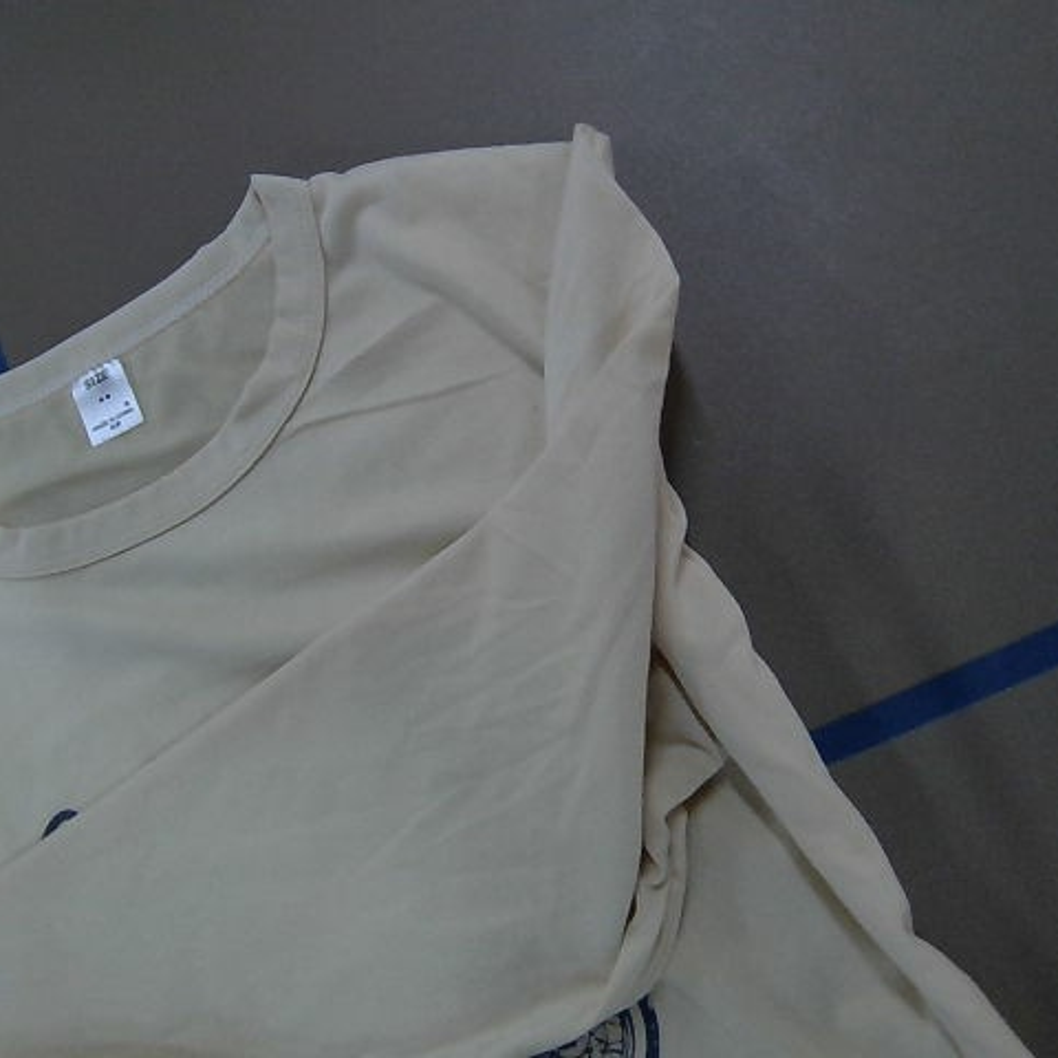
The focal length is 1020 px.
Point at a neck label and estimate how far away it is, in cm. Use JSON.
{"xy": [104, 408], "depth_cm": 35.2}
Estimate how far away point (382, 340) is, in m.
0.324
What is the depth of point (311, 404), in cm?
32.9
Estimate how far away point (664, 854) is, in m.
0.265
